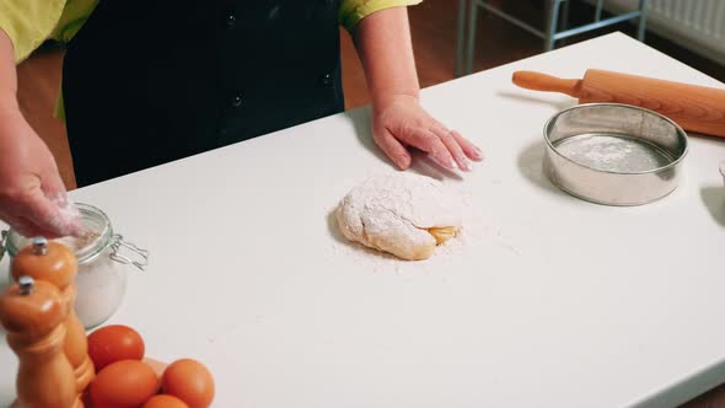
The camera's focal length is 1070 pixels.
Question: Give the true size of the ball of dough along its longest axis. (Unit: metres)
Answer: That's around 0.18 m.

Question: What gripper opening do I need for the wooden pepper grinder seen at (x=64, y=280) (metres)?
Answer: Close to 0.07 m.

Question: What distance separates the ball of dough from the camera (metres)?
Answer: The camera is 1.57 m from the ball of dough.

